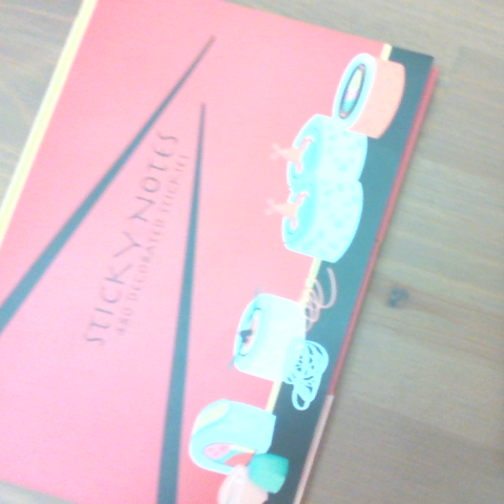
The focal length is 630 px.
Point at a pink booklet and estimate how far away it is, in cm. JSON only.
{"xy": [200, 263], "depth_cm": 22.2}
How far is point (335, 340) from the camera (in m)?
0.219
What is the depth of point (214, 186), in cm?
22.5
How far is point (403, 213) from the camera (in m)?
0.233
